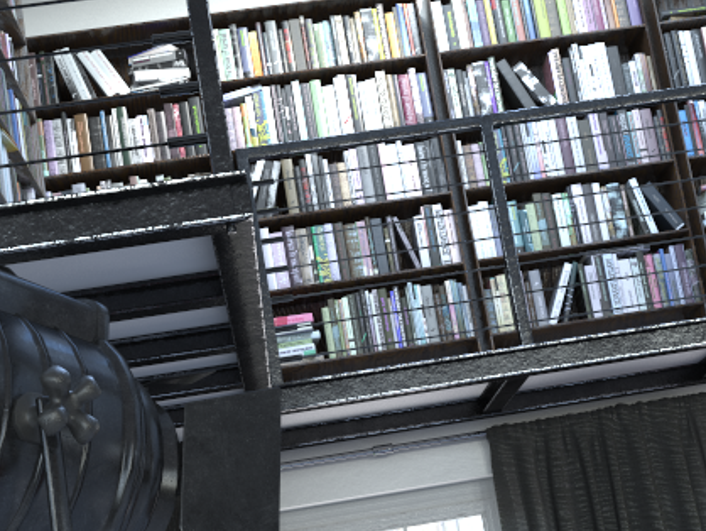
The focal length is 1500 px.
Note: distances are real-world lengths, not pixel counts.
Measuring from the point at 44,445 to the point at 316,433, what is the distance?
4484 millimetres

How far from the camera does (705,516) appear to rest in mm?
5758

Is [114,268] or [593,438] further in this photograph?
[593,438]

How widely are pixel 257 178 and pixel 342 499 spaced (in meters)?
1.29

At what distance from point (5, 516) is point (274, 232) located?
15.1 ft

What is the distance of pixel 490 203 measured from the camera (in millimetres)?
5931

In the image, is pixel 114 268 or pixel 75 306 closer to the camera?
pixel 75 306

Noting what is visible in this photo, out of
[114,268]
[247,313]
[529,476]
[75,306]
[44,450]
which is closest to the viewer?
[44,450]

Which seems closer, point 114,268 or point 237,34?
point 114,268

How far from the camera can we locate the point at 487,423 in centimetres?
589

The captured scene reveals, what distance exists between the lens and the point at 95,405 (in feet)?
4.74

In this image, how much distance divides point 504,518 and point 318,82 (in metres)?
1.85

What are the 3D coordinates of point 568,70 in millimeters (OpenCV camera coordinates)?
(859, -775, 5994)

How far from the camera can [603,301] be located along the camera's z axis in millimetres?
5765

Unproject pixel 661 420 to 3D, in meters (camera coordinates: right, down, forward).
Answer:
(1.21, 0.61, 5.81)

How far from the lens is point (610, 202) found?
19.2ft

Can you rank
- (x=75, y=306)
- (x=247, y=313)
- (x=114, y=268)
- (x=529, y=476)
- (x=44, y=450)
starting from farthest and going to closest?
(x=529, y=476) → (x=247, y=313) → (x=114, y=268) → (x=75, y=306) → (x=44, y=450)

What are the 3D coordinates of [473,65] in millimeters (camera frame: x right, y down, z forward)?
(481, -792, 5988)

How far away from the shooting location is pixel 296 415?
5.52m

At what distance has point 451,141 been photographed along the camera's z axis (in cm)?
594

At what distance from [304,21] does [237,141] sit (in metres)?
0.57

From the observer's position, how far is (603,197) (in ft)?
19.2

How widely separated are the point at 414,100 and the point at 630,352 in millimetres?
1484
